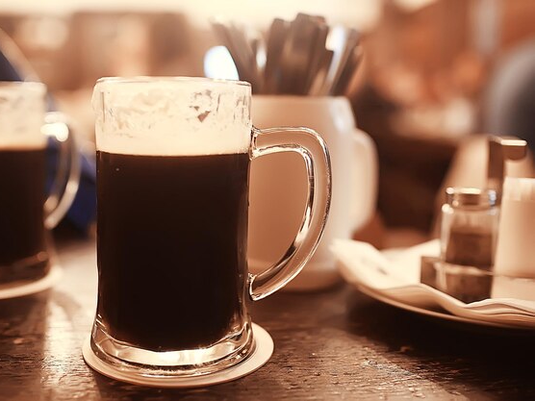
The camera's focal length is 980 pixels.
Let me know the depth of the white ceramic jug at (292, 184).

Estimated at 67.0 centimetres.

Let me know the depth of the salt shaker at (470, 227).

Estimated at 65.1 centimetres.

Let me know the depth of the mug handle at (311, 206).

Estimated at 56.7 centimetres.

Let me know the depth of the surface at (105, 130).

Estimated at 53.9 centimetres.

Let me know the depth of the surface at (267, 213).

Estimated at 67.6 centimetres.

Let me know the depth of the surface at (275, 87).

Estimated at 68.4 centimetres.

